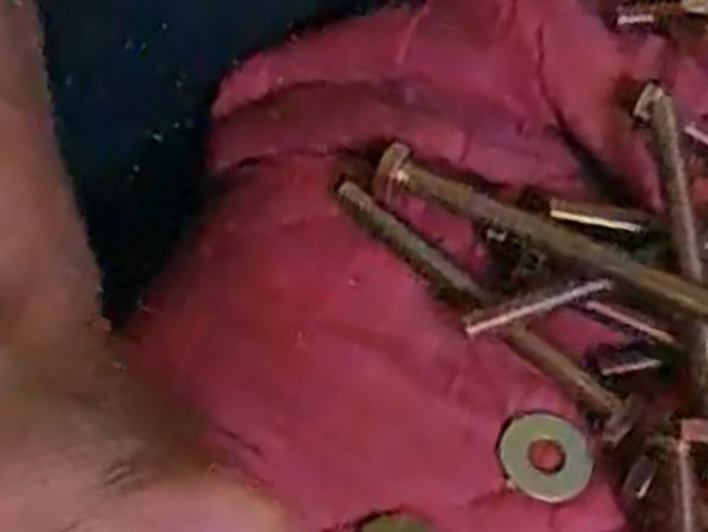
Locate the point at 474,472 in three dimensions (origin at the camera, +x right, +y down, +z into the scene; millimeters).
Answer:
(32, 55, 284)

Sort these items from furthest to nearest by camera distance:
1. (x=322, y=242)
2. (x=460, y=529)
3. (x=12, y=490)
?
(x=322, y=242), (x=460, y=529), (x=12, y=490)

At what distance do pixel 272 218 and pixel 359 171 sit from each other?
0.098ft

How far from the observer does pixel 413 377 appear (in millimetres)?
297

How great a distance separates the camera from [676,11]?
0.338 m

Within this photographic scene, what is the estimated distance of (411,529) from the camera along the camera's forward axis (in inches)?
10.82

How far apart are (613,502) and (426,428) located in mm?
53

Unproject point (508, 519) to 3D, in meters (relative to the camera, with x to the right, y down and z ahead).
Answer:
(0.041, 0.066, 0.278)

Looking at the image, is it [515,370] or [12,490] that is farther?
[515,370]

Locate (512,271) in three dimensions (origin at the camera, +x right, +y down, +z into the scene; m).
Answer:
(0.044, 0.002, 0.298)

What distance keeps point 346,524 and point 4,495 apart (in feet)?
0.396

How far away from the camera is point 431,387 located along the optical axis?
0.971ft

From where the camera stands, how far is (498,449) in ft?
0.943

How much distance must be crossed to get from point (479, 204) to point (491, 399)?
2.14 inches

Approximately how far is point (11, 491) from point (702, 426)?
0.563ft

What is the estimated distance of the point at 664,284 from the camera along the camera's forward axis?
0.279m

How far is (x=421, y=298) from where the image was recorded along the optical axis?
305mm

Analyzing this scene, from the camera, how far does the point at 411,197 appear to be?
306 mm

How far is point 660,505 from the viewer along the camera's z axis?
27.8 centimetres

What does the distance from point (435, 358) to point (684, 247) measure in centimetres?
7.4

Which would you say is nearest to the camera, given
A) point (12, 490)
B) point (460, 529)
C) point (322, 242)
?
point (12, 490)

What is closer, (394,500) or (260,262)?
(394,500)

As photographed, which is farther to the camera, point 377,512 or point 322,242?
point 322,242
